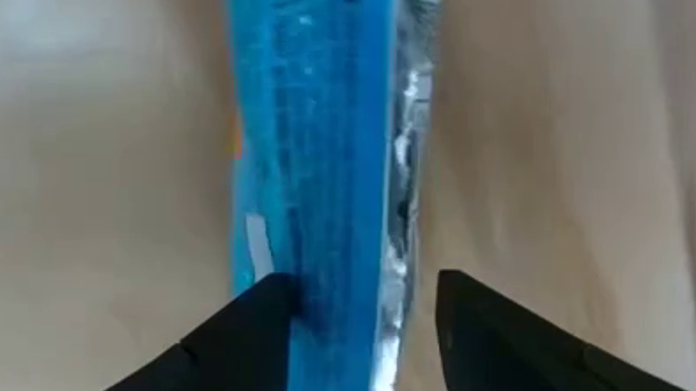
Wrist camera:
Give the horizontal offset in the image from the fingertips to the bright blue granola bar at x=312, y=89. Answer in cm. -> 1.1 to the left
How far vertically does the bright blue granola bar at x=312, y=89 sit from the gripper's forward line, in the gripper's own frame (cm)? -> 4.0 up
